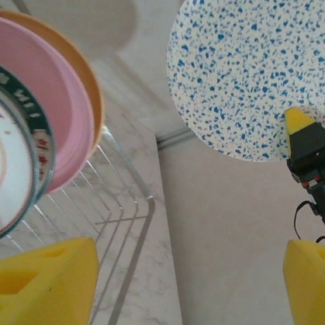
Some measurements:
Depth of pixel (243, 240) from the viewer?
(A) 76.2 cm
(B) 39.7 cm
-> (A) 76.2 cm
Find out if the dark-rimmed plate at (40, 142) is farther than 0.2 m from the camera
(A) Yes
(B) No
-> (A) Yes
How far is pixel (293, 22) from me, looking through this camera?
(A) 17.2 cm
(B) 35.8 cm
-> (B) 35.8 cm
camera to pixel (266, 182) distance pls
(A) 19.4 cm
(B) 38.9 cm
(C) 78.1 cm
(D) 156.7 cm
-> (C) 78.1 cm
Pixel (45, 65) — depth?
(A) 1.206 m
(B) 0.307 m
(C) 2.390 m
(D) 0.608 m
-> (B) 0.307 m
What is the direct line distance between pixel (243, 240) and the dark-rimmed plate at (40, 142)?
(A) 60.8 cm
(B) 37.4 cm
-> (A) 60.8 cm
